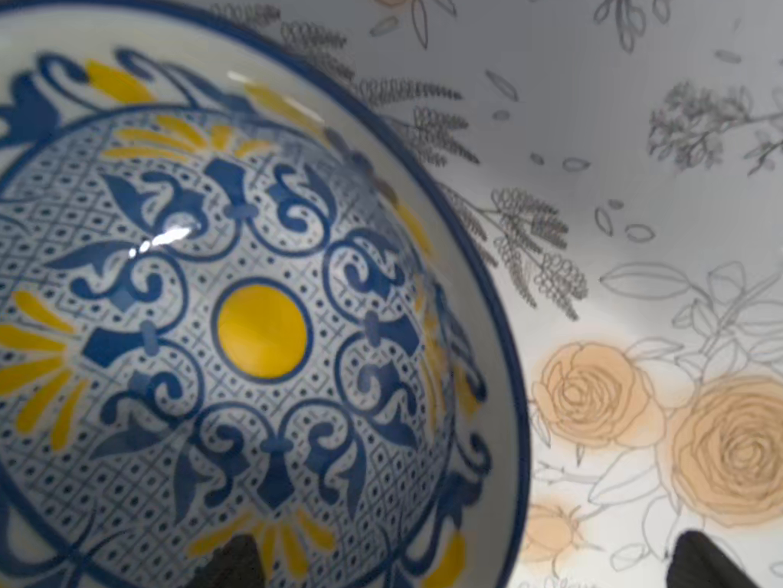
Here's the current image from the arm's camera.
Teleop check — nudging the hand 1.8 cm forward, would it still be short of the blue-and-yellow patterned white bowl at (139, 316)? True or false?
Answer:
true
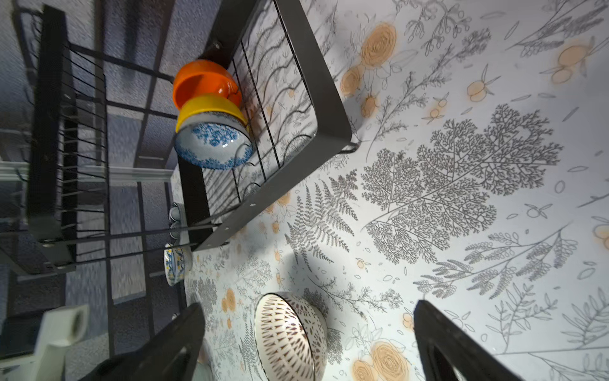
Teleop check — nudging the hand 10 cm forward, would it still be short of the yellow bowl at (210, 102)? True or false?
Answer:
true
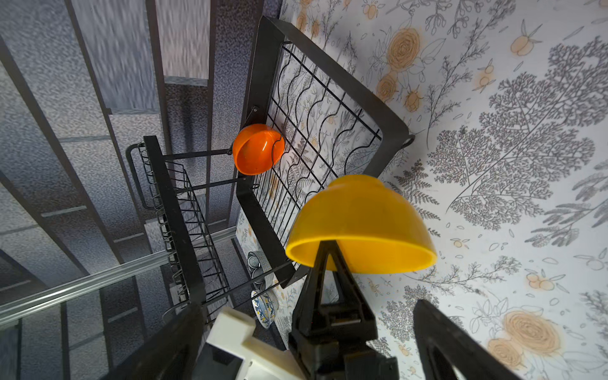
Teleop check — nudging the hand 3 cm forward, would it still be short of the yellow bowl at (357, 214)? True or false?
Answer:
true
